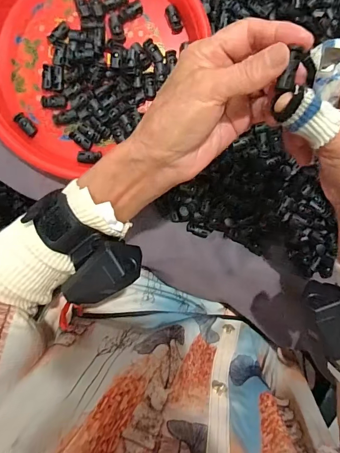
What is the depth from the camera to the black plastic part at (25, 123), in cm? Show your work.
Edges: (16, 114), (36, 134)
Physical span across the view: about 3.2 cm
Span in the image = sqrt((36 - 16)^2 + (134 - 114)^2) = 28 px
Focal length: about 340 px
Depth = focal length * physical span / span in the image = 340 * 3.2 / 28 = 38.9 cm
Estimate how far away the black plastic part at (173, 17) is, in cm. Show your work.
Edges: (169, 4), (178, 34)
Physical span across the view: about 3.5 cm
Span in the image = sqrt((178 - 169)^2 + (34 - 4)^2) = 31 px
Depth = focal length * physical span / span in the image = 340 * 3.5 / 31 = 38.4 cm
